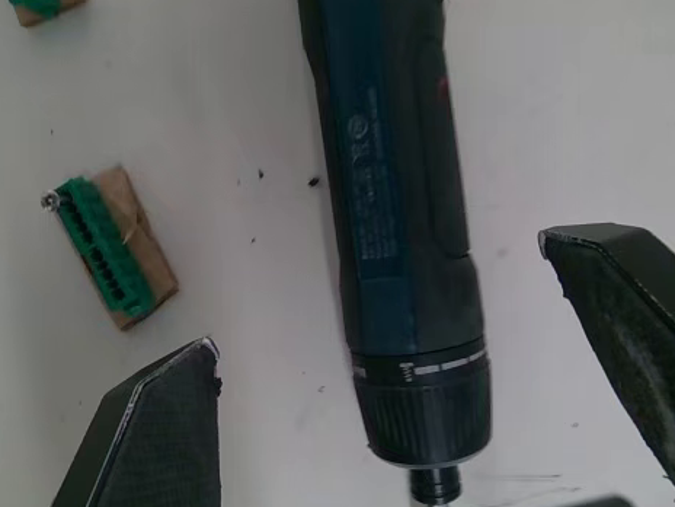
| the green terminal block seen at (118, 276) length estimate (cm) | 4.5 |
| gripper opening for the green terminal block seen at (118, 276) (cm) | 1.2 |
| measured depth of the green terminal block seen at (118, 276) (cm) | 17.2 |
